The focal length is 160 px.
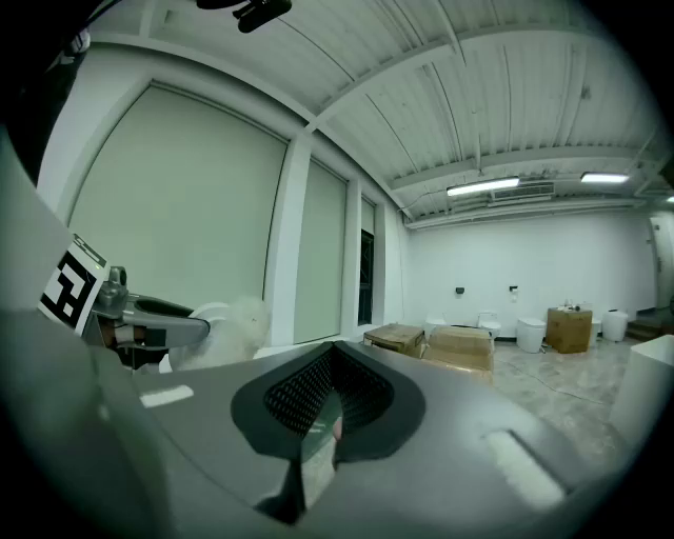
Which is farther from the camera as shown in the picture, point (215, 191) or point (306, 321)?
point (306, 321)

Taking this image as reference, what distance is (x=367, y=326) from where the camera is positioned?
2.305 metres

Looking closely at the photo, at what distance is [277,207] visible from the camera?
1340mm

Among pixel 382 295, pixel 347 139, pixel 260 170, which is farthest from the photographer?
pixel 382 295

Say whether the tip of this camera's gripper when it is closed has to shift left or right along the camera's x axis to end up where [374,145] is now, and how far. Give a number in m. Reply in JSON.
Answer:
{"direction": "right", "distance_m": 0.531}

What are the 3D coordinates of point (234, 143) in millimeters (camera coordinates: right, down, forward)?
(-916, -1133, 1081)

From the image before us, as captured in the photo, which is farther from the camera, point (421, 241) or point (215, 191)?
point (421, 241)

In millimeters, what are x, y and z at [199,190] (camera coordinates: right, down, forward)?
(-1034, -598, 923)

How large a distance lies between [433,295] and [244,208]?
3604 millimetres

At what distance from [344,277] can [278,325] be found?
3.412ft

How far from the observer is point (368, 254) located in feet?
8.904

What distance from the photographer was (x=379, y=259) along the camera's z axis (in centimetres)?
259.9

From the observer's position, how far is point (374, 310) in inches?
98.63

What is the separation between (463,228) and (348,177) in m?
2.706

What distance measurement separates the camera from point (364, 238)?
2597mm

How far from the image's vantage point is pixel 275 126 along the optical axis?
1.273 metres

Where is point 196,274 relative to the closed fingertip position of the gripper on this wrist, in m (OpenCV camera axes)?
(-0.983, -0.011, 0.819)

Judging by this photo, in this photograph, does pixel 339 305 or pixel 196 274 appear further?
pixel 339 305

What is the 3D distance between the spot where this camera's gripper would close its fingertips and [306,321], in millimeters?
1561

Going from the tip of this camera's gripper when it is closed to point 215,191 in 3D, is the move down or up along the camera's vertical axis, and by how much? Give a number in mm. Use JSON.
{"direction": "up", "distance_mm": 666}

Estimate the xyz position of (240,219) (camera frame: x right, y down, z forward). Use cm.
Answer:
(-78.0, -40.3, 117.2)

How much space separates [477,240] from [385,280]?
224.6 cm

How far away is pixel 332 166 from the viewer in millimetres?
1905

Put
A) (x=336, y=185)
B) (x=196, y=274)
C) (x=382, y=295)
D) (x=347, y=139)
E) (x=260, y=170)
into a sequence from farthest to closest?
(x=382, y=295)
(x=336, y=185)
(x=347, y=139)
(x=260, y=170)
(x=196, y=274)

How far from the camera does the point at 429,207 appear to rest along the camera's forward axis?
3.119 m

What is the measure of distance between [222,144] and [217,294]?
1.280 m

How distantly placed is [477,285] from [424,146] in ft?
8.828
